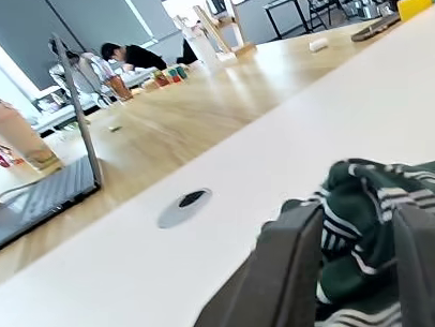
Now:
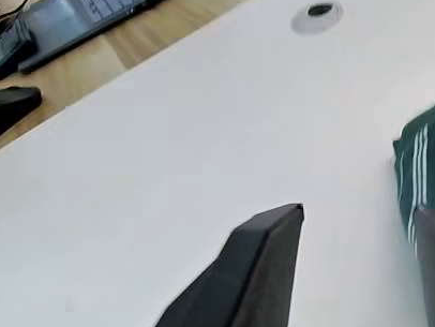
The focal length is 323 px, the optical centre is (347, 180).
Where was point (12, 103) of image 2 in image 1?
out of view
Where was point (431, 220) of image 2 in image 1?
on the gripper
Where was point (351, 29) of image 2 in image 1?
[214, 216]
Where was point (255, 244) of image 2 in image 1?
on the gripper
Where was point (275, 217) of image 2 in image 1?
on the gripper
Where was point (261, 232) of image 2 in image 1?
on the gripper
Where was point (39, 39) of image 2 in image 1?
out of view
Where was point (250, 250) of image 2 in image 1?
on the gripper
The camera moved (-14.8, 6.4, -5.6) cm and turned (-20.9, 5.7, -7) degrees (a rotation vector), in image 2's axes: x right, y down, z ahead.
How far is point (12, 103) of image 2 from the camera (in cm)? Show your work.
Same point in image 1: out of view, so can't triangulate
Depth ~ 35.1 cm
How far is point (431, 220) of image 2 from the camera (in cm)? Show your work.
Same point in image 1: it moves with the camera, so can't triangulate
Depth ~ 8.3 cm
